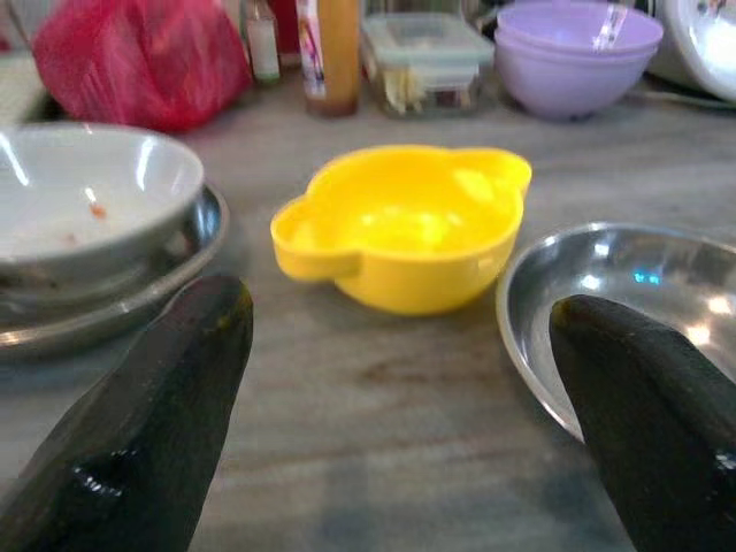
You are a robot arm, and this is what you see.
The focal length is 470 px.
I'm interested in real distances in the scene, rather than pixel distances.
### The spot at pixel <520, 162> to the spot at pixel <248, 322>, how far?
Looks like 0.201m.

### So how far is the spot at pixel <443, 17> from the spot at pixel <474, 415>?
The distance is about 0.444m.

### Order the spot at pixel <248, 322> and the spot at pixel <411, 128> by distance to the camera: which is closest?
Should be the spot at pixel <248, 322>.

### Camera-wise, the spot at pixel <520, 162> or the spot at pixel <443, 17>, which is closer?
That's the spot at pixel <520, 162>.

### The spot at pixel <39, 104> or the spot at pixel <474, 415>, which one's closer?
The closer one is the spot at pixel <474, 415>.

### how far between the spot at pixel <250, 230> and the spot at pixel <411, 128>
Roughly 0.202m in a straight line.

